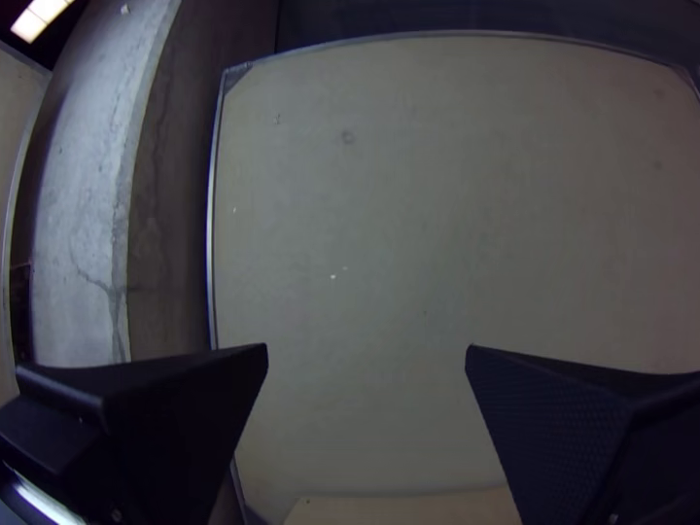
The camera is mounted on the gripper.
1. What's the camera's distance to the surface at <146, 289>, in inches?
21.2 in
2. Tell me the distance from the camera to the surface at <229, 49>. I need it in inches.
32.7 in
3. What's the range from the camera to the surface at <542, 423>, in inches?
2.4 in
